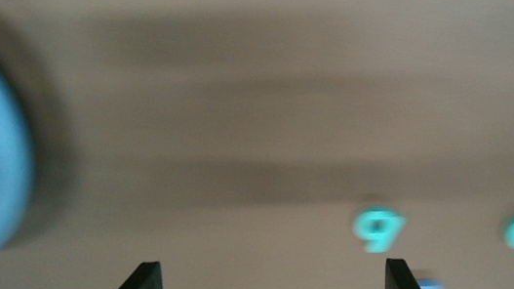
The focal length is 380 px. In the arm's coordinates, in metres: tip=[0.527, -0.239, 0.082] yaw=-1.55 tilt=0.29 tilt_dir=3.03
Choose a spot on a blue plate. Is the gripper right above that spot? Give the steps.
Blue plate: pixel (9, 158)
Where the gripper would land: (288, 169)
Offset right in the picture ≈ -0.179 m
Offset up in the picture ≈ 0.013 m
Picture right, in the arm's axes = (cos(yaw), sin(yaw)) = (cos(-1.55), sin(-1.55)) = (0.021, -1.000)
Picture up, in the arm's axes = (-sin(yaw), cos(yaw)) = (1.000, 0.021)
Move = offset right × picture right + offset up × picture up = -0.179 × (0.021, -1.000) + 0.013 × (1.000, 0.021) = (0.009, 0.179) m
Target = tip + move = (0.527, -0.239) + (0.009, 0.179) = (0.536, -0.060) m
Length of the move = √(0.009² + 0.179²) = 0.179 m
Lined up (within 0.02 m)? 0.179 ≥ 0.02, so no
